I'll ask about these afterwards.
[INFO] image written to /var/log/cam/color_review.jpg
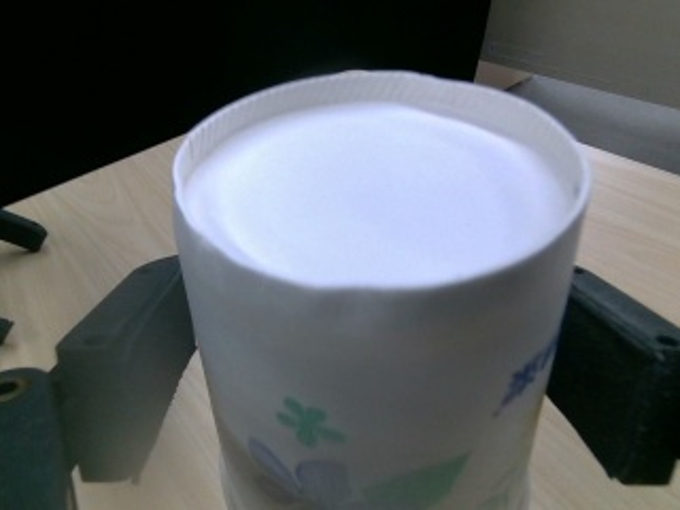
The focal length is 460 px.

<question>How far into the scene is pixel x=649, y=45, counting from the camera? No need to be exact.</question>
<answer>about 53 in</answer>
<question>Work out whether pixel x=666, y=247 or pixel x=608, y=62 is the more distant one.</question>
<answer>pixel x=608, y=62</answer>
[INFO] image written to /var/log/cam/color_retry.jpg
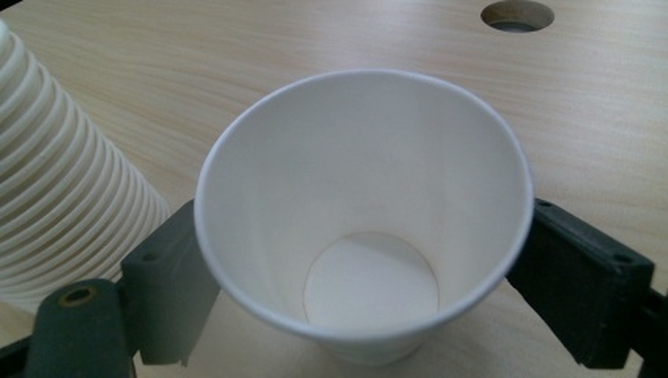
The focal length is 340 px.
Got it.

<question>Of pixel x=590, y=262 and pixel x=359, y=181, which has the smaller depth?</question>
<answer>pixel x=590, y=262</answer>
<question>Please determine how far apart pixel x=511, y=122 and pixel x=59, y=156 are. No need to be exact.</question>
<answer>about 8 in</answer>
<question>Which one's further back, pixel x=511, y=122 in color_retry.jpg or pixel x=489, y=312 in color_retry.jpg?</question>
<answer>pixel x=511, y=122 in color_retry.jpg</answer>
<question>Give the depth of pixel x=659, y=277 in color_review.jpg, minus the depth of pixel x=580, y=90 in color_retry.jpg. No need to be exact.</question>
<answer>4 in</answer>
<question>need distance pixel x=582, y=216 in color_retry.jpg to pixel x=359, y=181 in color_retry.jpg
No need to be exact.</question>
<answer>about 4 in</answer>
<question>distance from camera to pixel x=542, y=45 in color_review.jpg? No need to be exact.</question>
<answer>about 62 in</answer>
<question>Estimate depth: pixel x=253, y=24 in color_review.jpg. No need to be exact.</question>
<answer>about 33 in</answer>
